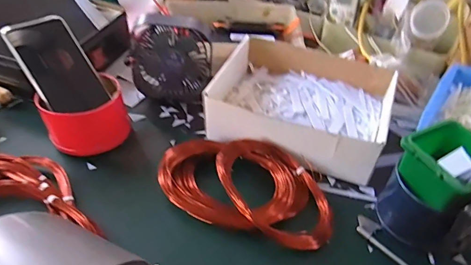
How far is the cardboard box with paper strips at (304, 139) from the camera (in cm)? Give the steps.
Edge pixels: (206, 85), (388, 133)
Actual size ≈ 27.5 cm
Size in pixels = √((388 − 206)² + (133 − 85)²) = 188 px
Focal length ≈ 370 px
Depth = focal length × actual size ÷ size in pixels = 370 × 27.5 ÷ 188 = 54.1 cm
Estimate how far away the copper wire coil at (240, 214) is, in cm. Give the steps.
Edge pixels: (159, 163), (332, 216)
Actual size ≈ 22.5 cm
Size in pixels = √((332 − 159)² + (216 − 163)²) = 181 px
Depth = focal length × actual size ÷ size in pixels = 370 × 22.5 ÷ 181 = 46.0 cm
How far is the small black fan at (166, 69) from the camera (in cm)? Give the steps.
Edge pixels: (130, 63), (212, 63)
Actual size ≈ 12.5 cm
Size in pixels = 212 − 130 = 82 px
Depth = focal length × actual size ÷ size in pixels = 370 × 12.5 ÷ 82 = 56.4 cm
